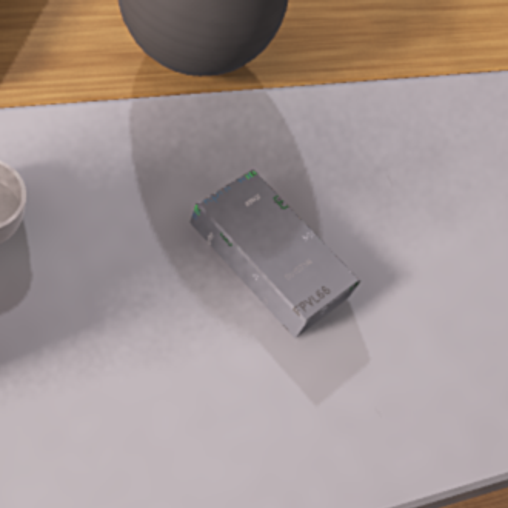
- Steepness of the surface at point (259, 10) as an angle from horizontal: 64 deg
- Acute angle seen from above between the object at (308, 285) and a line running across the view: 47 deg
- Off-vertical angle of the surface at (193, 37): 8 deg
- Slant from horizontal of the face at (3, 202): 0 deg
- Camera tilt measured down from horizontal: 56 deg
